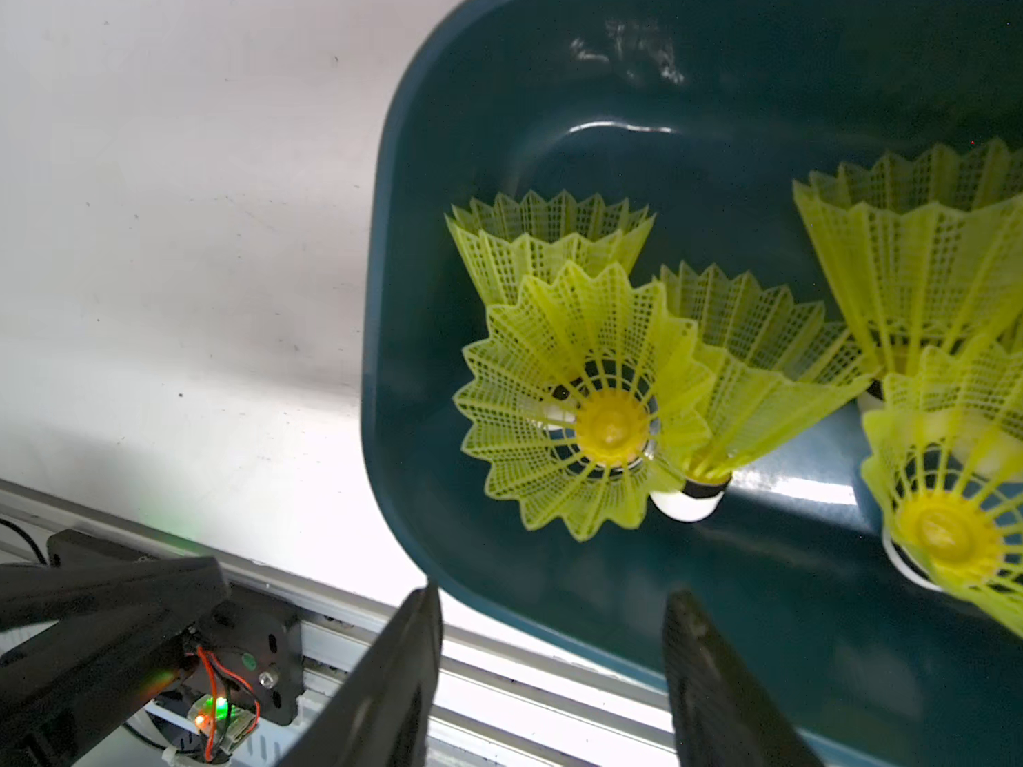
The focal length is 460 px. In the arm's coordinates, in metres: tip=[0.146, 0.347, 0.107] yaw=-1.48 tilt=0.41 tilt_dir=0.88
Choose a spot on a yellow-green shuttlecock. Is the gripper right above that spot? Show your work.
Yellow-green shuttlecock: pixel (580, 400)
Going straight down, the gripper lands at: (585, 507)
Offset right in the image: about -0.006 m
Offset up in the image: about 0.027 m
Image right, in the arm's axes = (cos(yaw), sin(yaw)) = (cos(-1.48), sin(-1.48)) = (0.091, -0.996)
Image up, in the arm's axes = (-sin(yaw), cos(yaw)) = (0.996, 0.091)
Move = offset right * image right + offset up * image up = -0.006 * (0.091, -0.996) + 0.027 * (0.996, 0.091) = (0.026, 0.008) m
Target = tip + move = (0.146, 0.347) + (0.026, 0.008) = (0.172, 0.355) m
Length of the move = sqrt(0.026^2 + 0.008^2) = 0.027 m
Lined up (within 0.02 m)? 0.027 >= 0.02, so no
